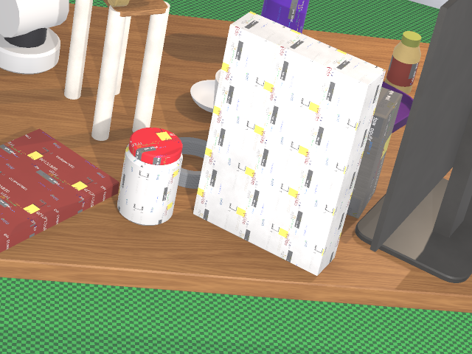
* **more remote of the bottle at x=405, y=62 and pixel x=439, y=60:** the bottle at x=405, y=62
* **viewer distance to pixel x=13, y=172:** 1.84m
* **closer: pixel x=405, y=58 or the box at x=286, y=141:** the box at x=286, y=141
